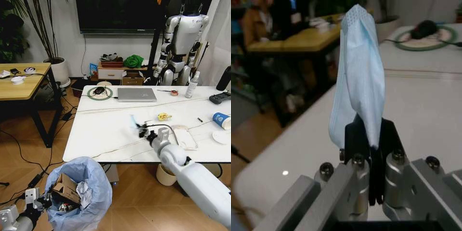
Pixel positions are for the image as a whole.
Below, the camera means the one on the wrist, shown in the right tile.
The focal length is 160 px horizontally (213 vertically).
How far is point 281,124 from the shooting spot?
1.878m

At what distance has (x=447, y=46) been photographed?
0.495m

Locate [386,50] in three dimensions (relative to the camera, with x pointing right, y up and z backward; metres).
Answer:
(0.150, 0.183, -0.586)

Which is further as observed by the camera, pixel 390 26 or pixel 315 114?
pixel 390 26

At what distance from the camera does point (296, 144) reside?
13.39 inches

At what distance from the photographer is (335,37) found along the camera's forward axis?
111.3 cm

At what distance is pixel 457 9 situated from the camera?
1648mm

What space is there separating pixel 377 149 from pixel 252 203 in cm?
25.6

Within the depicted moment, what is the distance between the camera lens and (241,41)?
6.401ft

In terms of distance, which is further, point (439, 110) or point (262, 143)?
point (262, 143)

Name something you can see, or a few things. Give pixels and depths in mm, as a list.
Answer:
- light-blue face mask (358, 76): 112 mm

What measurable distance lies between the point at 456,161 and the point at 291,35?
4.889ft

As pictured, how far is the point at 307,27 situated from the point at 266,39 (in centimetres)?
46.4

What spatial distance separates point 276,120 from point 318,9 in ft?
4.548

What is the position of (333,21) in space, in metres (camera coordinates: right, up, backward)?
(-0.119, 0.644, -1.428)

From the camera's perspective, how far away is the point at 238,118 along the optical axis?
2.348m

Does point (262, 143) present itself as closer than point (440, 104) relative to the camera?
No

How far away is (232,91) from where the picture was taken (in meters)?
3.254
